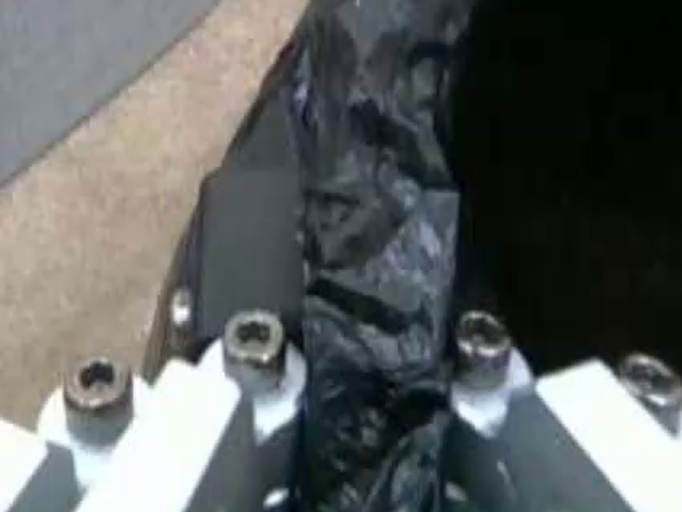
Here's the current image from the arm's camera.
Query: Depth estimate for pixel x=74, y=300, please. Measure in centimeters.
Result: 55.3 centimeters
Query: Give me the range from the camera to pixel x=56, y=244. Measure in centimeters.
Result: 57.1 centimeters
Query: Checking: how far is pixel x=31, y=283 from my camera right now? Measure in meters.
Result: 0.550 meters
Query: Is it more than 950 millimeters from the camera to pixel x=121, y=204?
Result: No
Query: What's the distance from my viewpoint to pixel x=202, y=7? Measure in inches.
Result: 27.6 inches
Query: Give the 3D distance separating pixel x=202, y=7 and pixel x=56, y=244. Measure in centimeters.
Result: 22.7 centimeters
